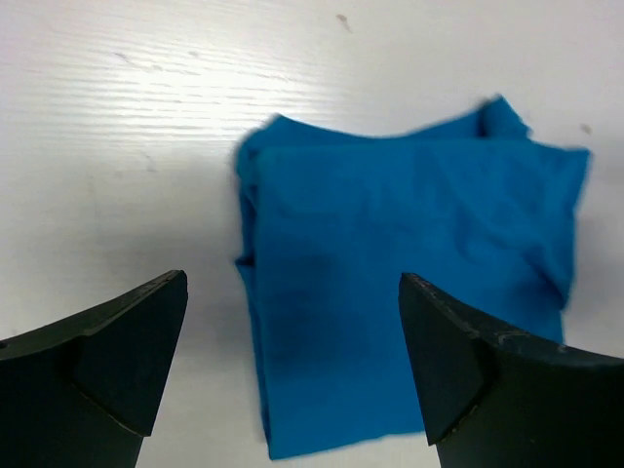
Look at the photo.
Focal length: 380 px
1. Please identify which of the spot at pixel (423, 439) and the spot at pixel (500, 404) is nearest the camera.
the spot at pixel (500, 404)
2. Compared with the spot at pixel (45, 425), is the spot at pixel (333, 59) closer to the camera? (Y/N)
N
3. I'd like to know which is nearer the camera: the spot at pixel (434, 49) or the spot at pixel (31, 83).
the spot at pixel (31, 83)
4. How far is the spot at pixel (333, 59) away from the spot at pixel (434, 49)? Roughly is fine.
7 cm
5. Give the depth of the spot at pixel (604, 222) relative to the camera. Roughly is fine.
32 cm
